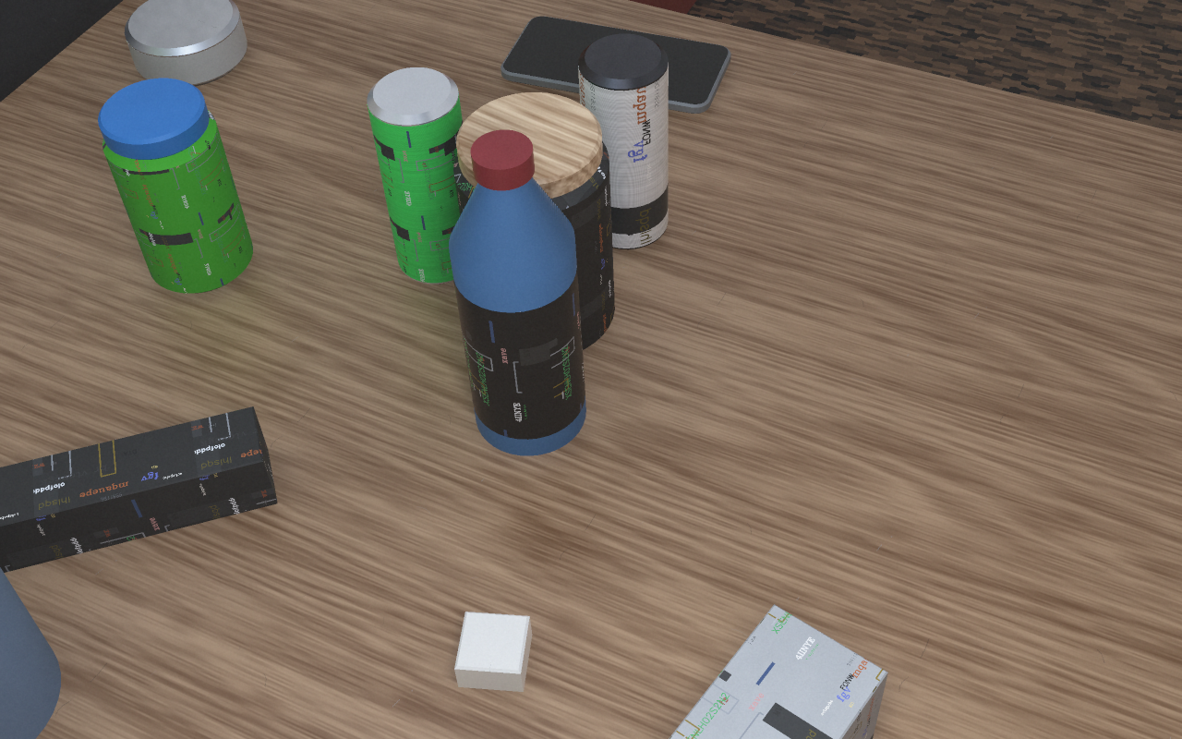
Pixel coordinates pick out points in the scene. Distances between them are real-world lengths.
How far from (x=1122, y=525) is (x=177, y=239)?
1.865 ft

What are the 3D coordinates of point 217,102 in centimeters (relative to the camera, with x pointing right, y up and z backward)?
(-27.4, 19.5, -102.4)

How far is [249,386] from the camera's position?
836 mm

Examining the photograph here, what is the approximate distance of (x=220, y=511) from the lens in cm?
76.6

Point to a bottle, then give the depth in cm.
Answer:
[518, 303], 70.1 cm

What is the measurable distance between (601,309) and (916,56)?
4.946 feet

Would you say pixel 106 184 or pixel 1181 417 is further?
pixel 106 184

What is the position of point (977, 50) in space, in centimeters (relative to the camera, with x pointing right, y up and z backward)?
(60.4, 49.8, -218.1)

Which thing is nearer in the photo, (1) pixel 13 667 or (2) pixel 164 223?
(1) pixel 13 667

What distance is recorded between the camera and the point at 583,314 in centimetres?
81.5

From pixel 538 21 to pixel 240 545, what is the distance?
49.5 cm

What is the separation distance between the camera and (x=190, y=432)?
0.762 meters

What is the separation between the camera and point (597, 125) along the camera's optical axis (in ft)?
2.512

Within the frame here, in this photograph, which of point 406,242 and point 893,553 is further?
point 406,242

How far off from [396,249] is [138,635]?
0.288 metres

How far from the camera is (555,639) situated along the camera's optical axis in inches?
28.03

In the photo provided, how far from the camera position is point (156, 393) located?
836mm

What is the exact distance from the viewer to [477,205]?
683 mm
